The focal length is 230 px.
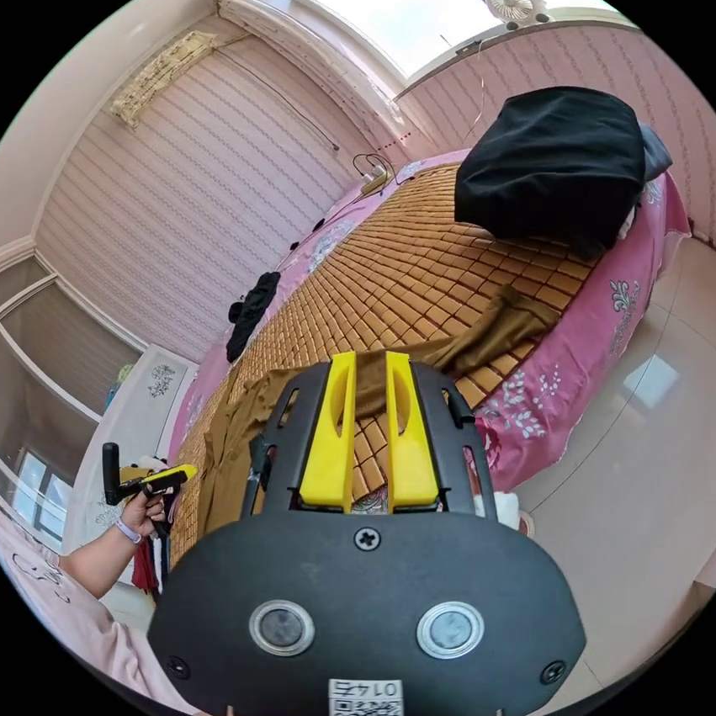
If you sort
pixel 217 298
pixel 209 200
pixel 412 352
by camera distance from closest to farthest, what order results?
pixel 412 352 → pixel 209 200 → pixel 217 298

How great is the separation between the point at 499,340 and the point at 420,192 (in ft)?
2.030

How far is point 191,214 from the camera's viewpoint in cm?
130.8

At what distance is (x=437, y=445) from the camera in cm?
7.0

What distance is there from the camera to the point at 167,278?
1.484 metres

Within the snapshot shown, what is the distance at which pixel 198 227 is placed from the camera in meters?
1.386

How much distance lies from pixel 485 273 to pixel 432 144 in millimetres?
1598

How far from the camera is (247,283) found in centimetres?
174.3

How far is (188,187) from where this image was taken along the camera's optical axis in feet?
3.879

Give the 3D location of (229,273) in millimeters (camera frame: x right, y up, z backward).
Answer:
(-1035, 662, -1654)

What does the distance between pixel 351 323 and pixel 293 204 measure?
5.319 ft

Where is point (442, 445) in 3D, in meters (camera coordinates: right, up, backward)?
(0.027, -0.028, -0.069)

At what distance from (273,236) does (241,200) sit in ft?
1.269

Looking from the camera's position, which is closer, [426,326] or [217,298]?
[426,326]

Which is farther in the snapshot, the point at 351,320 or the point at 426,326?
the point at 351,320

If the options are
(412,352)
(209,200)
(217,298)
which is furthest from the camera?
(217,298)

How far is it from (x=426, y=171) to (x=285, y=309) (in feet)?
2.405

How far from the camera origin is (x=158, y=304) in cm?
154.9

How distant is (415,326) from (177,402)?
1.834 meters

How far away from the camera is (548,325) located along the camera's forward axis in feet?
0.582

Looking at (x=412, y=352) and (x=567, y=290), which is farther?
(x=412, y=352)

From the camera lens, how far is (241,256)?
1.618 m

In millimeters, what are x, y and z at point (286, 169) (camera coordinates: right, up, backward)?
(-547, 1383, -1365)
